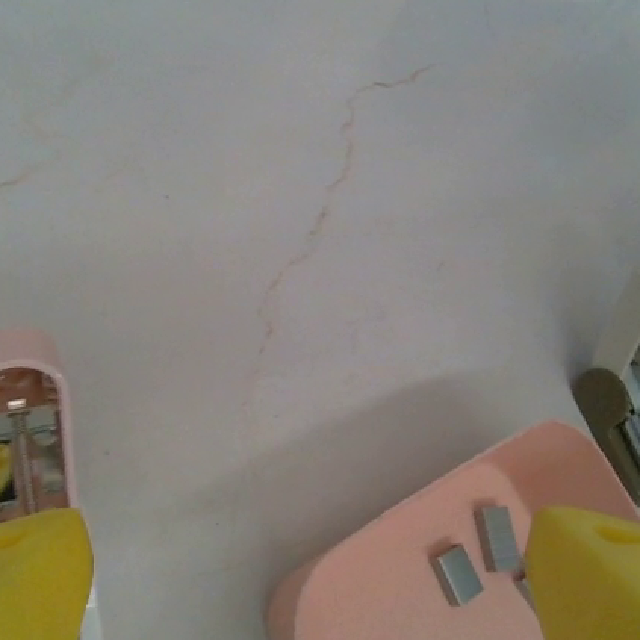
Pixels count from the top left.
Depth to the salmon-pink tray @ (374, 621), please. I need it in inches. A rough figure will do. Use a full sentence.
Looking through the camera, the salmon-pink tray @ (374, 621) is about 8 inches away.
Depth to the pink stapler @ (18, 439), please. I need it in inches. A rough figure will do. Use a full sentence.
Looking through the camera, the pink stapler @ (18, 439) is about 6 inches away.
Before grasping the salmon-pink tray @ (374, 621), does the gripper need to go left?
No
